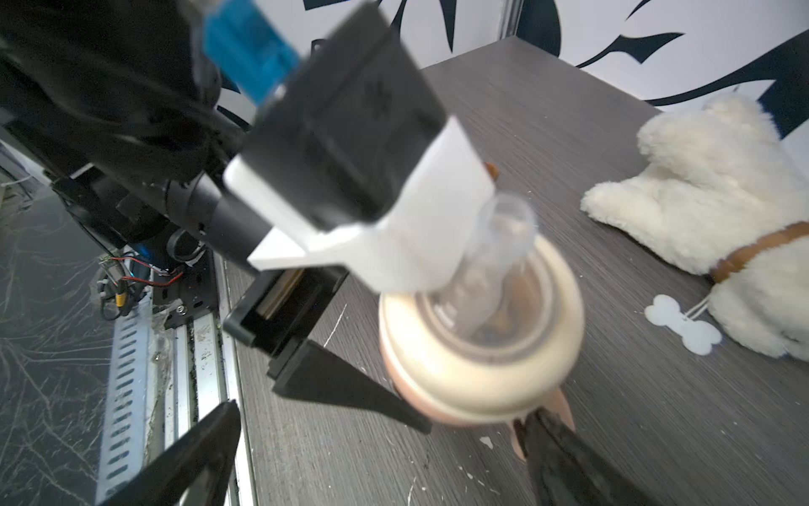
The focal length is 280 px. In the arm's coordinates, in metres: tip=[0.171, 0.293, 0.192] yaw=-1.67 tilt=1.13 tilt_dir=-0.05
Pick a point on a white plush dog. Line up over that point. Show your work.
White plush dog: pixel (700, 197)
Going straight down, the gripper lands at: (414, 462)
Error right in the picture ≈ 0.275 m
Error up in the picture ≈ 0.183 m
Picture right, in the arm's axes = (cos(yaw), sin(yaw)) = (cos(-1.67), sin(-1.67)) = (-0.099, -0.995)
Picture up, in the arm's axes = (-sin(yaw), cos(yaw)) = (0.995, -0.099)
Move = error right * picture right + error up * picture up = 0.275 * (-0.099, -0.995) + 0.183 * (0.995, -0.099) = (0.155, -0.292) m
Goal = tip + move = (0.171, 0.293) + (0.155, -0.292) = (0.326, 0.001) m
Length of the move = sqrt(0.155^2 + (-0.292)^2) = 0.331 m
Lined up to begin with (within 0.02 m)? 0.331 >= 0.02, so no
